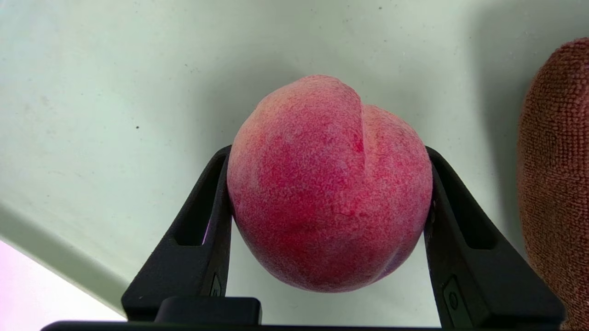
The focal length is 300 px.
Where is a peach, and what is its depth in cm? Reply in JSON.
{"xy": [330, 166], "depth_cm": 7.7}
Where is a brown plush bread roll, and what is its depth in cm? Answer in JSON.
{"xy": [553, 139], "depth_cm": 9.6}
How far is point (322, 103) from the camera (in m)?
0.084
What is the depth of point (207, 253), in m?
0.076
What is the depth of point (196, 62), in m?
0.139
